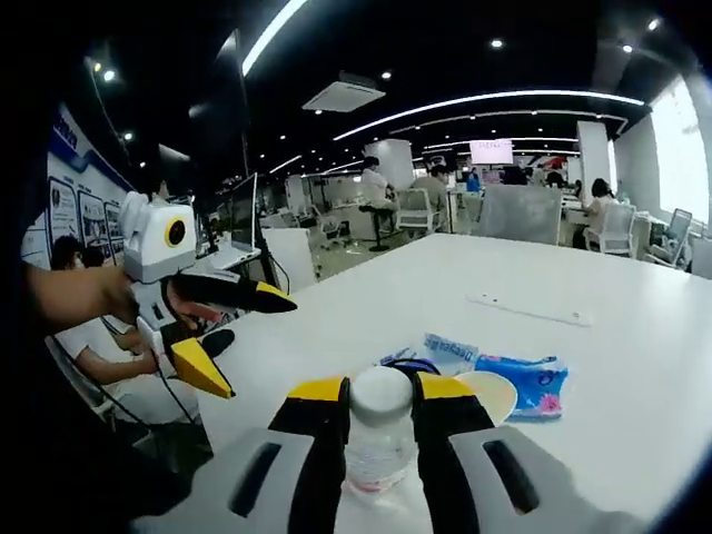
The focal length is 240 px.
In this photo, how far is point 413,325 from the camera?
46.9 centimetres

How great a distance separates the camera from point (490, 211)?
108.7cm

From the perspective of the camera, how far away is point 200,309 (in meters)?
0.214

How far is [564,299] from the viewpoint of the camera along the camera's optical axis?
44.0 cm

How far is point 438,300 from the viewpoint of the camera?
0.546m

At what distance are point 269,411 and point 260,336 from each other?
0.776 feet

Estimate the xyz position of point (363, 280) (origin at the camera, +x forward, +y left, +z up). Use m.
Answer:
(0.732, 0.029, -0.028)

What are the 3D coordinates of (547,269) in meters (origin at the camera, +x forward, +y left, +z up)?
(0.614, -0.572, 0.007)

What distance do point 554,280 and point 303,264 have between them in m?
2.081

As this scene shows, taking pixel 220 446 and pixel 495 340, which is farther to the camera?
pixel 495 340

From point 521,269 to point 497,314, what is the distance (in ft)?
0.983

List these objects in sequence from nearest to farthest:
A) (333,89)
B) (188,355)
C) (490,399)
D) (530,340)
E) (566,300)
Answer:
(188,355), (490,399), (530,340), (566,300), (333,89)

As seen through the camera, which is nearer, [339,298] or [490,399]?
[490,399]

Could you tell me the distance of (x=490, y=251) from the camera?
0.842 m

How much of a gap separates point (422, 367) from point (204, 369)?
30.4cm

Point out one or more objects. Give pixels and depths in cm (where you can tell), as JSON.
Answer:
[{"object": "bottle", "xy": [378, 441]}, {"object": "blue tissue pack", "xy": [531, 384], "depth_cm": 24.2}, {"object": "paper cup", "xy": [492, 392], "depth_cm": 20.0}]

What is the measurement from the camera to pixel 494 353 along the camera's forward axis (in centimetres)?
34.5

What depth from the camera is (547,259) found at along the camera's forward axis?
69.4 cm
